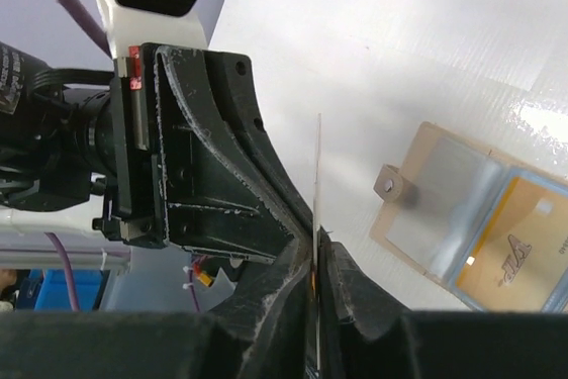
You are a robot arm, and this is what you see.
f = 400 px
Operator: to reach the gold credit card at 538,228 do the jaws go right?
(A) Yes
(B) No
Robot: A
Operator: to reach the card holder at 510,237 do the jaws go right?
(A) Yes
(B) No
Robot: A
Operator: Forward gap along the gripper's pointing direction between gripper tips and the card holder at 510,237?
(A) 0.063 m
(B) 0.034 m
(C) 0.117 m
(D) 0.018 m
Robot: A
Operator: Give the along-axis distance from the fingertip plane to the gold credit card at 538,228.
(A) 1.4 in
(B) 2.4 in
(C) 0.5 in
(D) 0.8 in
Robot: B
